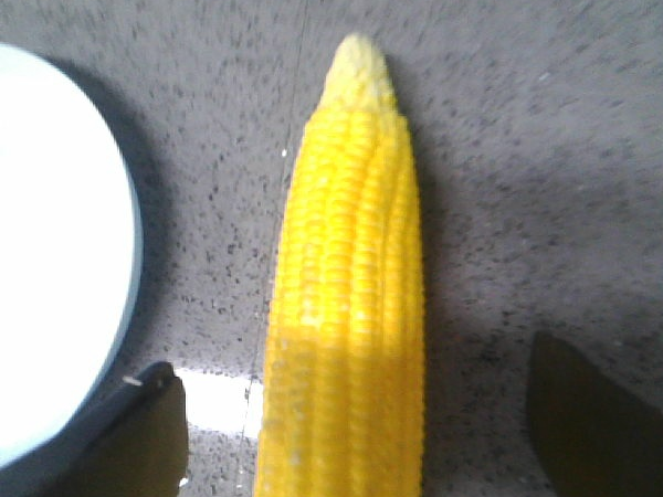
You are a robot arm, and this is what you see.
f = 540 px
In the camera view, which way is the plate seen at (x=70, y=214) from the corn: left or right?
left
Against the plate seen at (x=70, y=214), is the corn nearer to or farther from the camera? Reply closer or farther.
closer
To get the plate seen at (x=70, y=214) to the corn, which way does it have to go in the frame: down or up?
down
